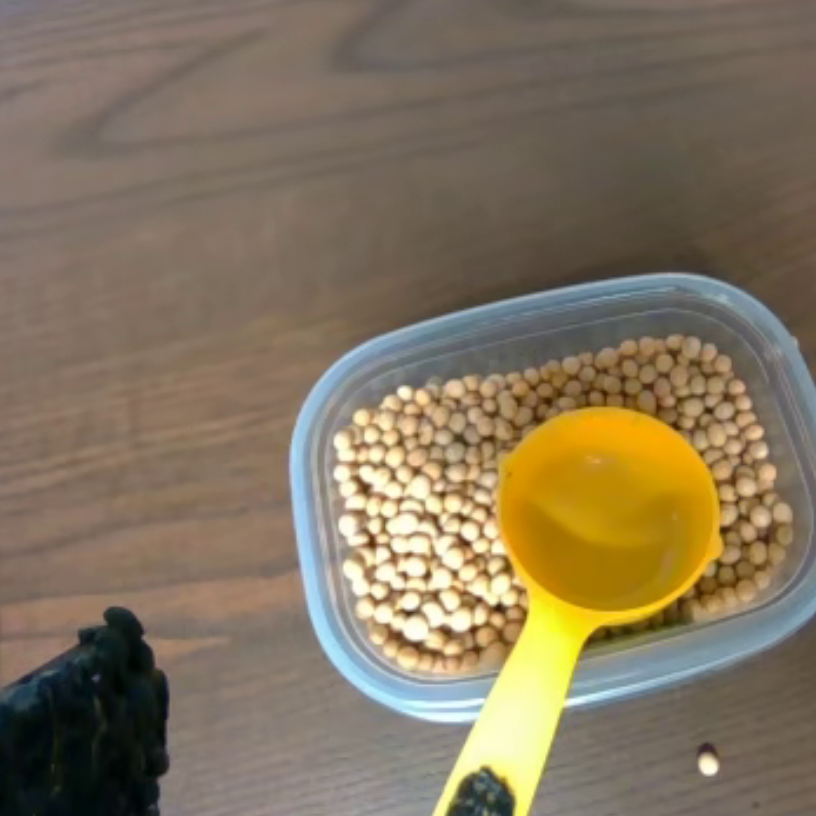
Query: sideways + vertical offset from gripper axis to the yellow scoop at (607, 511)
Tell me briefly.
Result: Move the gripper 2.9 cm right and 5.8 cm down.
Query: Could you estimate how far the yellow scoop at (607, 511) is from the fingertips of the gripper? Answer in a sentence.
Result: The yellow scoop at (607, 511) is located 14.1 cm from the end effector's fingertips.
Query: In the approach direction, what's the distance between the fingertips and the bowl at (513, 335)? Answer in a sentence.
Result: Along where the gripper points, the separation between its tips and the bowl at (513, 335) is 16.1 cm.
